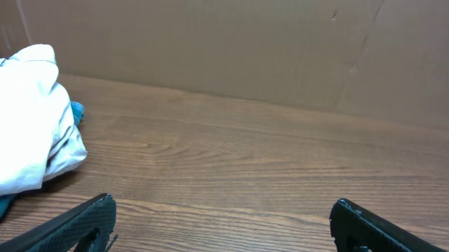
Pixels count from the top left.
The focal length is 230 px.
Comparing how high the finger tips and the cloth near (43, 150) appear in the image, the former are lower.
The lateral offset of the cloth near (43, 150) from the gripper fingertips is 8 inches to the left.
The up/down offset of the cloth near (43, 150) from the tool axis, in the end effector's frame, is 2 inches down.
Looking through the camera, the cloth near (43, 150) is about 9 inches away.
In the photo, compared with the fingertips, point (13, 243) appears lower.
